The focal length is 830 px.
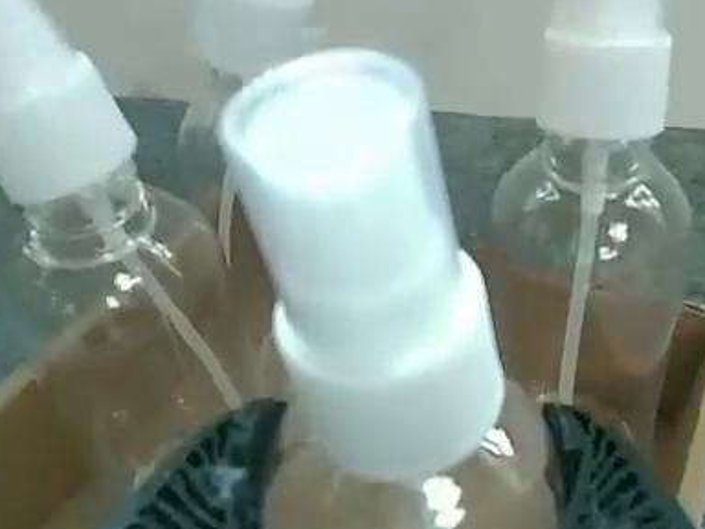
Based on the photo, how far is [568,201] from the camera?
5.91 inches

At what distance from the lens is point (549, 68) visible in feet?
0.45

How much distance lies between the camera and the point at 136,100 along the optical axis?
369 millimetres

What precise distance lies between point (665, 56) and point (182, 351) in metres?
0.10

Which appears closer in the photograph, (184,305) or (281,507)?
(281,507)

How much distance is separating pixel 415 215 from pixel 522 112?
10.71 inches

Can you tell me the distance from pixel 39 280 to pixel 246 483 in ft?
0.23

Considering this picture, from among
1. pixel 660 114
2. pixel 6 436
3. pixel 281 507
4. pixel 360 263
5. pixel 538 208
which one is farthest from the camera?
pixel 6 436

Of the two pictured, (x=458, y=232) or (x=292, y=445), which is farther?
(x=458, y=232)

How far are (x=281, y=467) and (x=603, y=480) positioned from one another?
0.04 m

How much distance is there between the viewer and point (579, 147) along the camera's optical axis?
141 millimetres

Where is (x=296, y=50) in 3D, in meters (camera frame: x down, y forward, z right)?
(-0.043, 0.167, -0.011)

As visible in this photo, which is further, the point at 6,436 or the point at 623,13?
the point at 6,436

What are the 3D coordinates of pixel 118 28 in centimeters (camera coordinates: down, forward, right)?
(-9.6, 35.1, -9.5)

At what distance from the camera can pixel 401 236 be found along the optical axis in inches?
2.83

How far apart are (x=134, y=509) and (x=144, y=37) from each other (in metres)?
0.29

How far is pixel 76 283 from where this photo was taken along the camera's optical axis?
0.15m

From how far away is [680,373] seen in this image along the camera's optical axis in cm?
20.3

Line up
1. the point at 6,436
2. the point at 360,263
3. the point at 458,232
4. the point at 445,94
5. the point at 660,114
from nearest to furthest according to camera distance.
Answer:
the point at 360,263 < the point at 660,114 < the point at 6,436 < the point at 458,232 < the point at 445,94

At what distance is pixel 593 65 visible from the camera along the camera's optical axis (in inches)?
5.19

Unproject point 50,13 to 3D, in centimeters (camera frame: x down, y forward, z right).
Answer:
(-10.3, 35.5, -12.3)

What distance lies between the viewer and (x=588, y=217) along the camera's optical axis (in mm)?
149

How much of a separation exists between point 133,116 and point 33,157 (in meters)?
0.23
